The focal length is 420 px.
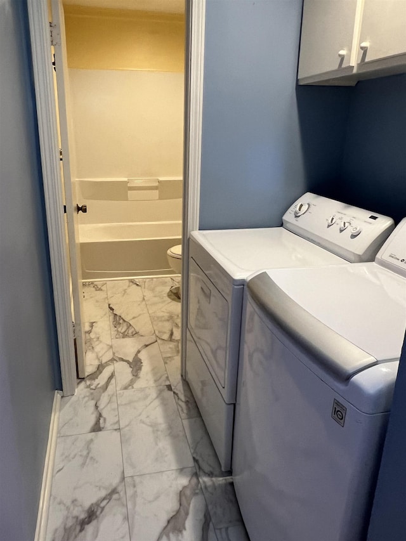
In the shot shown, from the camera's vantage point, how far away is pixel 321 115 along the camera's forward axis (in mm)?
2084

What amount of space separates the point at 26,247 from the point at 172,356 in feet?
4.38

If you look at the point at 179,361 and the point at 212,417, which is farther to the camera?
the point at 179,361

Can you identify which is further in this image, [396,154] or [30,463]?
[396,154]

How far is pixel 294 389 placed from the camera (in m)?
1.02

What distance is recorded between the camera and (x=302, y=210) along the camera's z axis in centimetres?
205

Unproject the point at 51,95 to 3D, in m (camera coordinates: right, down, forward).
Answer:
(-0.64, -0.74, 1.78)

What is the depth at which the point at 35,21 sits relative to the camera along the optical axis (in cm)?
167

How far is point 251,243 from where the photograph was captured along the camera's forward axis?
188cm

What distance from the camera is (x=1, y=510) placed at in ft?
3.14

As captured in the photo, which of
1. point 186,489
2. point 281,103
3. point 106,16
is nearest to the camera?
point 186,489

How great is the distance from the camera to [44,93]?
1764mm

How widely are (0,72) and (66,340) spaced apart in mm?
1327

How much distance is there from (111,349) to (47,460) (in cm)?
99

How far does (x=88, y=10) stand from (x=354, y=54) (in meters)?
3.07

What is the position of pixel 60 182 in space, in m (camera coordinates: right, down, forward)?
(-0.65, -0.40, 1.92)

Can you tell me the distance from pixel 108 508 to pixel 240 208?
1.43 m

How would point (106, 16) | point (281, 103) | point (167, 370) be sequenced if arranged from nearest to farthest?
point (281, 103) → point (167, 370) → point (106, 16)

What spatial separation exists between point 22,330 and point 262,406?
80cm

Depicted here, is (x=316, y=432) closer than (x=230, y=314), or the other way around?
(x=316, y=432)

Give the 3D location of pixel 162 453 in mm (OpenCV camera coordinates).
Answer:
(-181, 807, 1849)

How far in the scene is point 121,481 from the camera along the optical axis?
5.58 feet

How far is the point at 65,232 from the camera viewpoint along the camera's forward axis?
204cm
